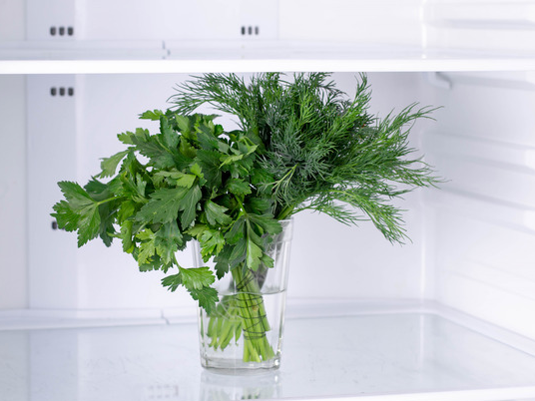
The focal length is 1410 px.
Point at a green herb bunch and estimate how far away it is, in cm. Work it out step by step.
Location: (244, 184)
Opposite edges: (79, 240), (429, 112)
Span in pixels = √((429 - 79)² + (240 - 112)²) = 373 px
True span ≈ 27.0 cm
Distance from the camera = focal length · true span / span in pixels = 1410 · 27.0 / 373 = 102.1 cm
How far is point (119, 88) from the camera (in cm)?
121.7
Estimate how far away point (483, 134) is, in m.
1.209
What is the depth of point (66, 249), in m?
1.219
